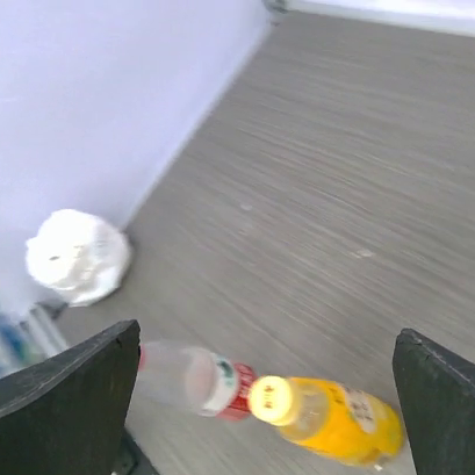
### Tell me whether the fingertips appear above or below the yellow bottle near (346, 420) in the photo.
Above.

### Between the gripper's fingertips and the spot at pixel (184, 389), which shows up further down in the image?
The spot at pixel (184, 389).

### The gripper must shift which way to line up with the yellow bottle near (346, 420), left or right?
Right.

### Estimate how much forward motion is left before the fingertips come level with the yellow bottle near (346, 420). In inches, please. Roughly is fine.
2 inches.

